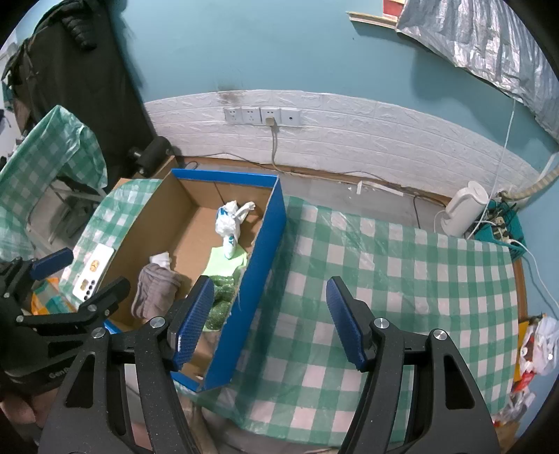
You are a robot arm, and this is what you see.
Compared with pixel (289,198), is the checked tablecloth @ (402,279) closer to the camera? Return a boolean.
true

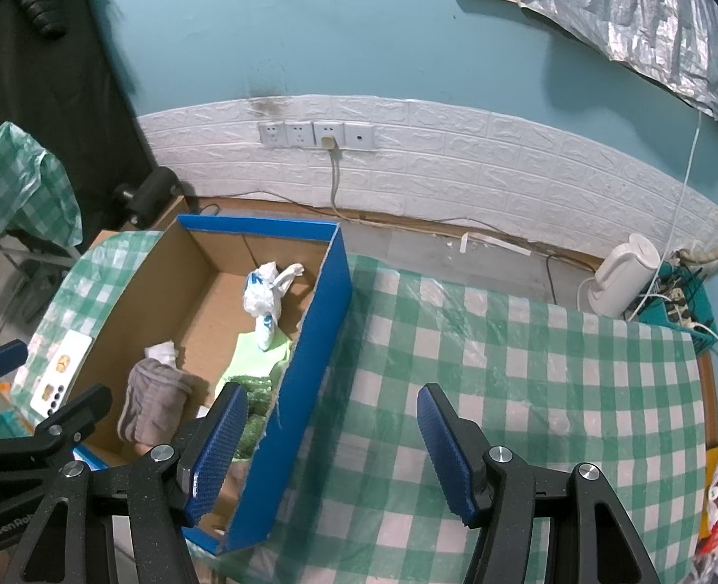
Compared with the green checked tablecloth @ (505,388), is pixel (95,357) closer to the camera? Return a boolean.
true

